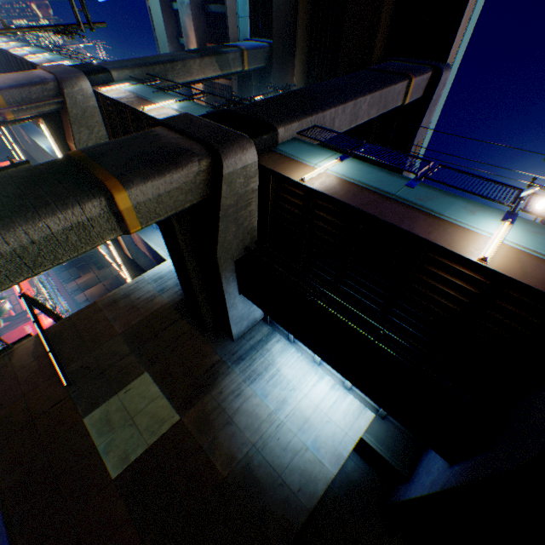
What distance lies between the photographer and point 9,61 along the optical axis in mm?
27484

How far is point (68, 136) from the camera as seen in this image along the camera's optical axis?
55.7ft

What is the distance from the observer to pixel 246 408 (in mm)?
12164

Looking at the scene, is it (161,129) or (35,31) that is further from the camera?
(35,31)

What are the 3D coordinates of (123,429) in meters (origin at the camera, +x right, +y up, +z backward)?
(-6.32, -6.68, -11.59)

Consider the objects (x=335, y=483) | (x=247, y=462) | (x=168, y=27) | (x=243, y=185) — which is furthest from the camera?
(x=168, y=27)

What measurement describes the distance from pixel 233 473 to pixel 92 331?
1046 centimetres

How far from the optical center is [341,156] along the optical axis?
9.51m

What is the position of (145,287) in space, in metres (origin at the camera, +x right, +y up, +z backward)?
(-7.98, -0.93, -17.08)

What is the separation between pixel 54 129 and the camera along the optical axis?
654 inches

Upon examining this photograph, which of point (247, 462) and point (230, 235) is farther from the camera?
point (247, 462)

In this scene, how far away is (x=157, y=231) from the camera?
2106cm

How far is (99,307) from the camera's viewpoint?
1599 centimetres

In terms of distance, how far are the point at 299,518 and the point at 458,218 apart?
11111 millimetres

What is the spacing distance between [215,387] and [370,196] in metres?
10.6

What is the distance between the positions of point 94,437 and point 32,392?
13.6ft

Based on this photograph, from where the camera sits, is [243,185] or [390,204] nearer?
[390,204]

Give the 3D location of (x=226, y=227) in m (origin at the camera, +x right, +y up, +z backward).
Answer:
(-1.61, 1.58, -9.63)

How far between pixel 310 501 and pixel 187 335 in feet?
29.8

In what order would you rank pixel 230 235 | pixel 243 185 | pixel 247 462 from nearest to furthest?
1. pixel 243 185
2. pixel 230 235
3. pixel 247 462

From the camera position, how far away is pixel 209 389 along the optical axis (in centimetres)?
1273

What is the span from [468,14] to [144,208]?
2147 cm

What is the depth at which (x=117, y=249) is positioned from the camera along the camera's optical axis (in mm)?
23531
